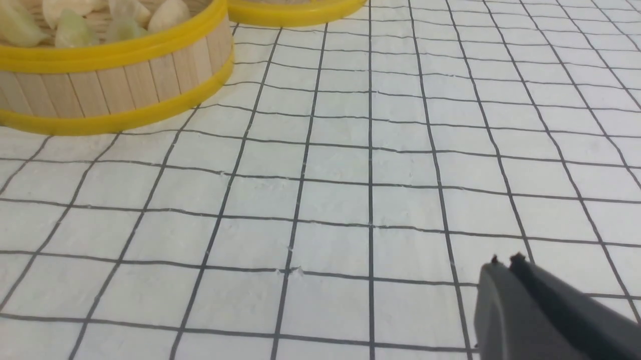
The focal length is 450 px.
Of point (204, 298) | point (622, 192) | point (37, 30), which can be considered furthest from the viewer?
point (37, 30)

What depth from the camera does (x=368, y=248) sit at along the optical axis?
273 mm

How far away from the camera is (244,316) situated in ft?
0.781

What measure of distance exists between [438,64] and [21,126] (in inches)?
14.39

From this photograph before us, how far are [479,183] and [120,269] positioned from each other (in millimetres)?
237

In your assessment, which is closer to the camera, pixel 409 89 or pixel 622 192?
pixel 622 192

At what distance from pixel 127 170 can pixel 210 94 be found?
10.8 cm

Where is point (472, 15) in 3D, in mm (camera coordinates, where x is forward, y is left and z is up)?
(537, -178, 200)

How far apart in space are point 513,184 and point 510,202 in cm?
2.0

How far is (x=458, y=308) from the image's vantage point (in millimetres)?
244

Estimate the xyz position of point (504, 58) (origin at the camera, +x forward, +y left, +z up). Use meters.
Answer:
(0.459, -0.184, 0.127)

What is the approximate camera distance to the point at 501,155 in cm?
34.2

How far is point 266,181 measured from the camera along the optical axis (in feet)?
1.032

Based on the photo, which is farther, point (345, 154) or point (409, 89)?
point (409, 89)

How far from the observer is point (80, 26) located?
0.390m

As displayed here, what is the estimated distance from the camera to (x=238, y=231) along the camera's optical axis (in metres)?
0.281

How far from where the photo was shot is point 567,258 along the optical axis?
0.884 ft

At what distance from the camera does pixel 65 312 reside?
23.7 centimetres

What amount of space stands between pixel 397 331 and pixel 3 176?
27.8 centimetres

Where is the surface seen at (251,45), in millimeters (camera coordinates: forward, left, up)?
(466, 71, 143)

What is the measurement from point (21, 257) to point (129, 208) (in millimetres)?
64

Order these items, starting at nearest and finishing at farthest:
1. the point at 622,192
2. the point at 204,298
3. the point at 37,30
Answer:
the point at 204,298
the point at 622,192
the point at 37,30

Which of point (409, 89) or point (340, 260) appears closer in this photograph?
point (340, 260)
